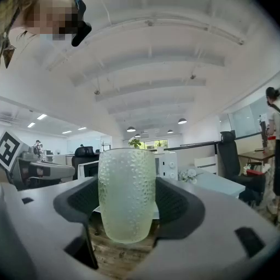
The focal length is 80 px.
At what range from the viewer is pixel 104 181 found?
7.4 centimetres

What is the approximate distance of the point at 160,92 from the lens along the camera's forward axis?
3.62 metres

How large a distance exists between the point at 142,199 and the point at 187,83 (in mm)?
4408

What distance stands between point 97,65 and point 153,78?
6.972ft

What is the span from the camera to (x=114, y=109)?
4468 millimetres

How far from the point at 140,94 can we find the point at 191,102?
116.22 inches

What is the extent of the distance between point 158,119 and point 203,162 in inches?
192.89

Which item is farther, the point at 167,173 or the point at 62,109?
the point at 62,109

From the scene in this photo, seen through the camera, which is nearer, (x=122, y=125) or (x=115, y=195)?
(x=115, y=195)

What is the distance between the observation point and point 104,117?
15.045 ft

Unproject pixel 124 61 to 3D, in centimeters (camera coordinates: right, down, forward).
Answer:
(-37.8, -239.5, 191.8)

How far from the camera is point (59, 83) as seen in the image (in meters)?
1.62

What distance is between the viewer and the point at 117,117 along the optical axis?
5.14 metres

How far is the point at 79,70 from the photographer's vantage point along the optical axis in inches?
67.30

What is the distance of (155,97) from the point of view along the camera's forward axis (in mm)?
3889

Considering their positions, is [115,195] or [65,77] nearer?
[115,195]

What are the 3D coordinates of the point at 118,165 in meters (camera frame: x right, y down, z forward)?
(-0.021, 0.025, 0.076)

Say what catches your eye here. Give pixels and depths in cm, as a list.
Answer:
- cup (127, 194): 7.1 cm
